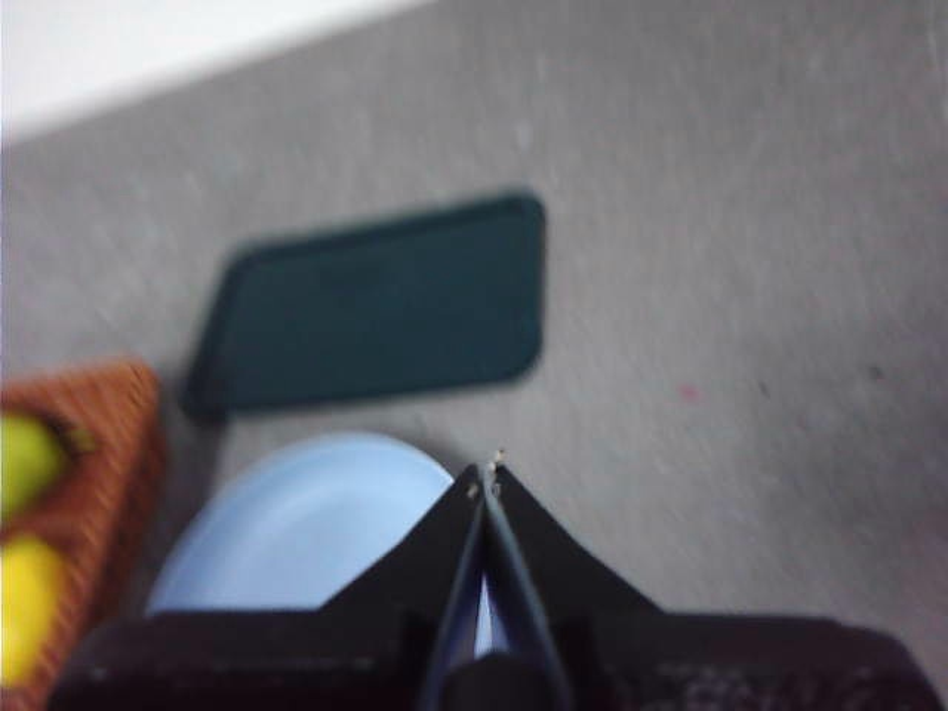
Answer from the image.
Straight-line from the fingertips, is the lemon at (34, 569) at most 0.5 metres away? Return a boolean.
True

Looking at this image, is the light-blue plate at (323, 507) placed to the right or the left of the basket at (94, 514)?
Right

